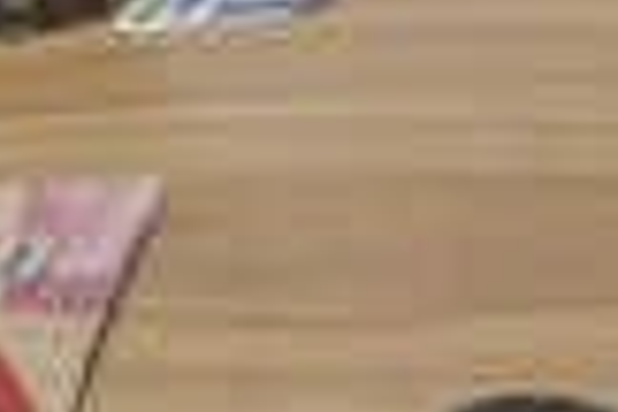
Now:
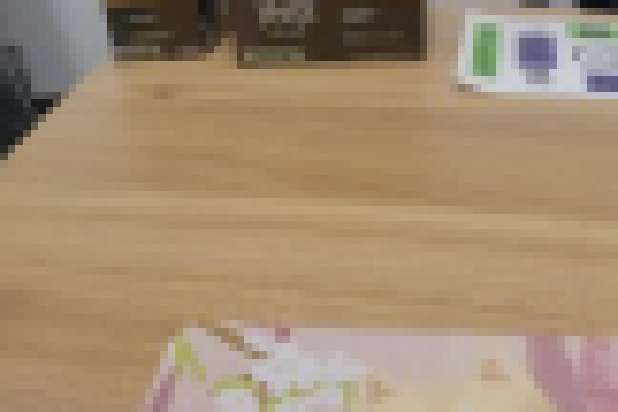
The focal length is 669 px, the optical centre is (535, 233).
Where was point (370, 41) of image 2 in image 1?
[71, 10]
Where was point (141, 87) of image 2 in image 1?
out of view
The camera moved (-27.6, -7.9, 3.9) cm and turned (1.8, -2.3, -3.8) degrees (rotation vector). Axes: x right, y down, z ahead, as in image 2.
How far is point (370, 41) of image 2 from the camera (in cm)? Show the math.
Match in image 1: (71, 10)
Lens distortion: too large to triangulate
Estimated depth ≈ 46.5 cm
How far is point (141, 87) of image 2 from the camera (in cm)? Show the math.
Match in image 1: out of view, so can't triangulate
Estimated depth ≈ 44.1 cm
